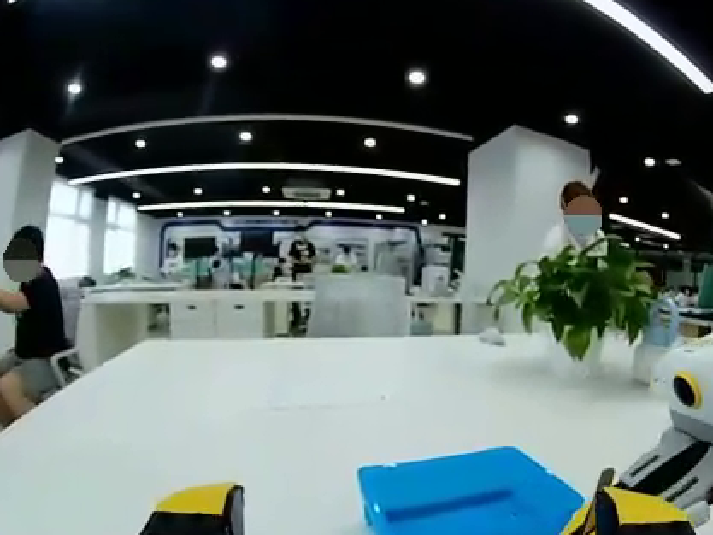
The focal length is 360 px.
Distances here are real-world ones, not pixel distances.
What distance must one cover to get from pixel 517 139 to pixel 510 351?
9.537ft

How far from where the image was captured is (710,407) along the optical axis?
0.120 m

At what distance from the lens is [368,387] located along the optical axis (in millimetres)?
679

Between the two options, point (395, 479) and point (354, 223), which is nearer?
point (395, 479)

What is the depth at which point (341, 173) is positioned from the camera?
5063mm

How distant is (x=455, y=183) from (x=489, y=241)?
5.678ft

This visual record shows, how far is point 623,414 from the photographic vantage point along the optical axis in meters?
0.462

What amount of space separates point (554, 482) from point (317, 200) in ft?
17.163

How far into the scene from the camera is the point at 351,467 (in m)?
0.377

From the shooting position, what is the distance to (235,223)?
5307mm

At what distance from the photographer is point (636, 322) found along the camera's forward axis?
23.85 inches

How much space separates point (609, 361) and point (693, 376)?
34.92 inches

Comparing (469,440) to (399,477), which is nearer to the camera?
(399,477)

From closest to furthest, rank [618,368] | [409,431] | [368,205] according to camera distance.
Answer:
[409,431] → [618,368] → [368,205]

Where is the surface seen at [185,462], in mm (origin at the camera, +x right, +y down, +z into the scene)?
(-223, 225, 362)

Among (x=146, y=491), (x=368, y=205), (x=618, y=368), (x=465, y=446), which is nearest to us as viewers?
(x=146, y=491)

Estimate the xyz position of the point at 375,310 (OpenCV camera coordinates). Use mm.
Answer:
(95, 217, 1819)

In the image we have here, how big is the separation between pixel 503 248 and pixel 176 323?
297.4cm

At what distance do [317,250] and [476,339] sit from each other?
13.515 feet

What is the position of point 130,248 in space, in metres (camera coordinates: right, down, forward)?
(-3.847, -0.446, 5.249)

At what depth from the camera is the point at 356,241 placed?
5163mm

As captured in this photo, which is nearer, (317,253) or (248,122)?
(248,122)

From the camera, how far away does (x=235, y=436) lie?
1.466 feet
